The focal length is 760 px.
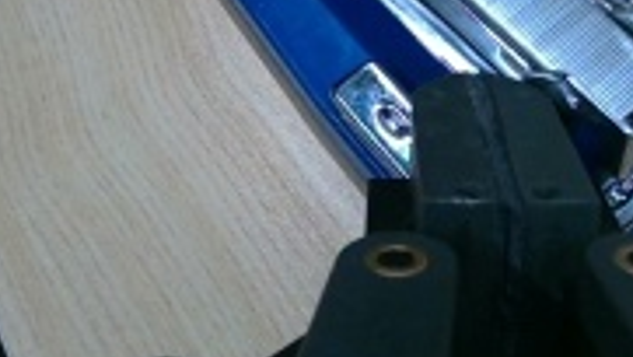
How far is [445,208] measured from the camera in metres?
0.076

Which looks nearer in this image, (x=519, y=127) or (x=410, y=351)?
(x=410, y=351)

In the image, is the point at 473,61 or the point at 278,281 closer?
the point at 473,61

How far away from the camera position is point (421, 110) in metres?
0.090

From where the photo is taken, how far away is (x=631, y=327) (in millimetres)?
60

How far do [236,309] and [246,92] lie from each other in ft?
0.130

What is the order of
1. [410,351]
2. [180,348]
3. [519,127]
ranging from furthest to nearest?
[180,348], [519,127], [410,351]

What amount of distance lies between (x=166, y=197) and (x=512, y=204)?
78 mm

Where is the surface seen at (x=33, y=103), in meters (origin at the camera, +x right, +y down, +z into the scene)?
(-0.053, -0.015, 0.150)

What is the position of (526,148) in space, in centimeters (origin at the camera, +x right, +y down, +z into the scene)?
(2.3, -0.3, 8.1)

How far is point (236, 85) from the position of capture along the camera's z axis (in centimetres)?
14.4

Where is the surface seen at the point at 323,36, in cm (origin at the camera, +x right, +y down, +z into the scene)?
(0.1, -2.5, 13.1)

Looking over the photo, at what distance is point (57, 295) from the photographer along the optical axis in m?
0.135

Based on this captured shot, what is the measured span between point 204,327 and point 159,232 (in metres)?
0.019

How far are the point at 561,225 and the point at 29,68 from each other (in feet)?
0.379

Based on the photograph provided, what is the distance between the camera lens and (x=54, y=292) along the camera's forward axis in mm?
135

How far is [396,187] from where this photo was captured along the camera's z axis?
87 millimetres

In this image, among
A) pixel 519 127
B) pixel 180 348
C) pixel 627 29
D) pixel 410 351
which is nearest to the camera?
pixel 410 351

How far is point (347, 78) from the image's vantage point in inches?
4.96

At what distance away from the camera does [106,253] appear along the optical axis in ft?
0.447

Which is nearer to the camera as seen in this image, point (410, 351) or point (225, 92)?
point (410, 351)

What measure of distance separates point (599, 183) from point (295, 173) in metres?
0.056
